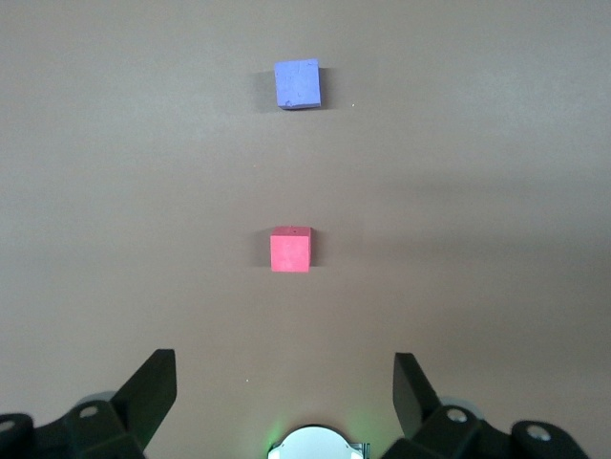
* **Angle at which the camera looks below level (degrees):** 76
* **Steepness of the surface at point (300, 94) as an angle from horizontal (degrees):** 3
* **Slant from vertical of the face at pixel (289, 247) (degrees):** 87
